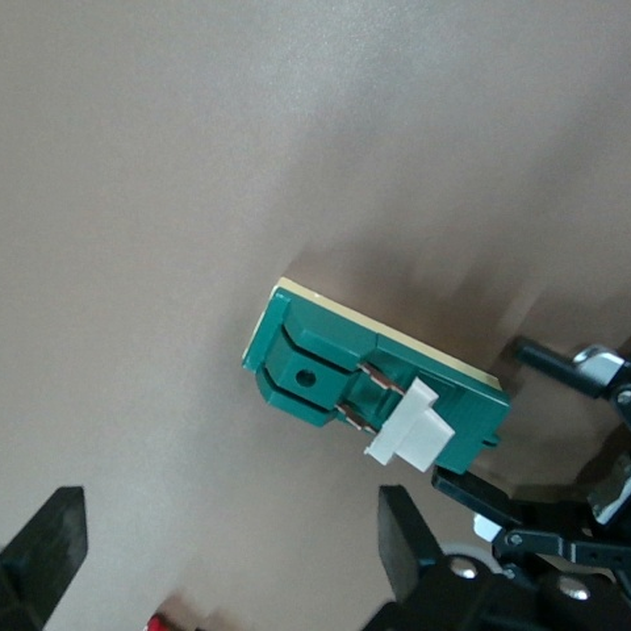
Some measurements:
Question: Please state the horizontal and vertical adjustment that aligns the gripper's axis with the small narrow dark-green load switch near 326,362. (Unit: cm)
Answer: right by 3.8, up by 3.4

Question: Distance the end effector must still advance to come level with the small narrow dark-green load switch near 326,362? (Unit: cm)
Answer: 5.6

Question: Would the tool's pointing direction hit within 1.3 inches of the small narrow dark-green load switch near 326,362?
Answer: No.

